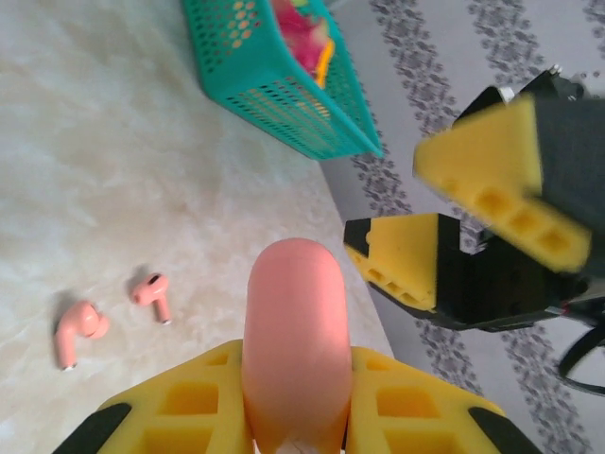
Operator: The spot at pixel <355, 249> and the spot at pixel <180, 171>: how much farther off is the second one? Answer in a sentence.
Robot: The camera's distance to the spot at pixel <180, 171> is greater than its distance to the spot at pixel <355, 249> by 4.1 inches.
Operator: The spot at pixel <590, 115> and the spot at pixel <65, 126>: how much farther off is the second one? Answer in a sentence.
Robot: The camera's distance to the spot at pixel <65, 126> is greater than its distance to the spot at pixel <590, 115> by 3.9 inches.
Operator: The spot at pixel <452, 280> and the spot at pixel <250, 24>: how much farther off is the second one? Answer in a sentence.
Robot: The camera's distance to the spot at pixel <250, 24> is greater than its distance to the spot at pixel <452, 280> by 4.7 inches.
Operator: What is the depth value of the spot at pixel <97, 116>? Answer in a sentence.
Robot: The spot at pixel <97, 116> lies at roughly 9.7 inches from the camera.
